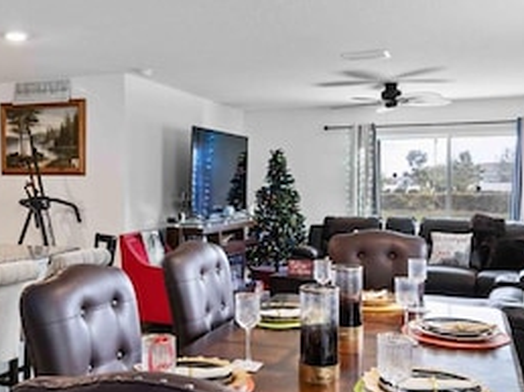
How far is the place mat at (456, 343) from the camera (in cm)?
211.7
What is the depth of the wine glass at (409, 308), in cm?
248.6
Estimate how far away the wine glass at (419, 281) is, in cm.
256.2
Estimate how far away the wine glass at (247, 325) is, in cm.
195.6
